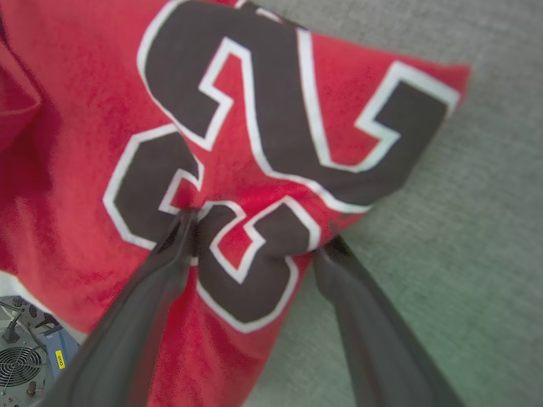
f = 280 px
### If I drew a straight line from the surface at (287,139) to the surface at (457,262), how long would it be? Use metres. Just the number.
0.055

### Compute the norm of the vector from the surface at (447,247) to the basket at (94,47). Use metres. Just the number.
basket not found

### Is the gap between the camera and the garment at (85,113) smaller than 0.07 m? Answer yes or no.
no

